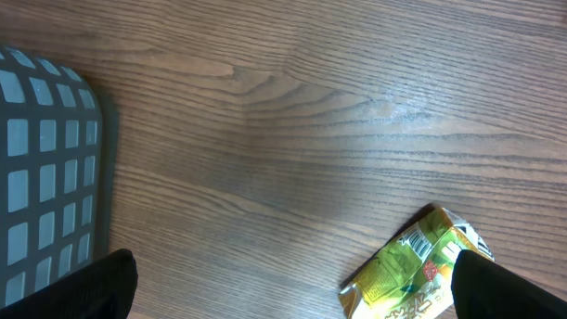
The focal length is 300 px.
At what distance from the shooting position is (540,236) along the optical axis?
0.274 metres

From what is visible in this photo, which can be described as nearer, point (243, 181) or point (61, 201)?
point (61, 201)

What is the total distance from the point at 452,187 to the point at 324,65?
0.166 metres

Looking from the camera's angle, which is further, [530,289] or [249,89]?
[249,89]

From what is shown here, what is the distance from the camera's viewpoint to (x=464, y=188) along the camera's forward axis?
278 millimetres

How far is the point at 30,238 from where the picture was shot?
0.691ft

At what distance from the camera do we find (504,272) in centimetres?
7.3

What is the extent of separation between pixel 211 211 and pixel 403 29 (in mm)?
254

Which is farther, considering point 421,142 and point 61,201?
point 421,142

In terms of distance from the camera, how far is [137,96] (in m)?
0.307

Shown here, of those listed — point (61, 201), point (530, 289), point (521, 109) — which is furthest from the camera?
point (521, 109)

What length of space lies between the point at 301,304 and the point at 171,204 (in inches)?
6.71

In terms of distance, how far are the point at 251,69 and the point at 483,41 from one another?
212 mm

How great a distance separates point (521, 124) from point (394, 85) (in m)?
0.118

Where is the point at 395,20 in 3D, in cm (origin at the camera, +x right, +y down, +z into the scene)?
(10.1, -12.5, 26.9)

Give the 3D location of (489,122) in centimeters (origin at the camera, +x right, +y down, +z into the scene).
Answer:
(18.8, -3.3, 26.9)

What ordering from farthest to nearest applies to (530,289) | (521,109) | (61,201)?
(521,109) → (61,201) → (530,289)

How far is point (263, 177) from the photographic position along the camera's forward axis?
0.300m

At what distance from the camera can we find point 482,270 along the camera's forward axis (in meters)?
0.077

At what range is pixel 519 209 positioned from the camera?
0.898 ft

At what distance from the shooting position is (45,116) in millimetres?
212

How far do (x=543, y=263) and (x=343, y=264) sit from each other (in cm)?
18.6

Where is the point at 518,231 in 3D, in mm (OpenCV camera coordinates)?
(221, 68, 276)
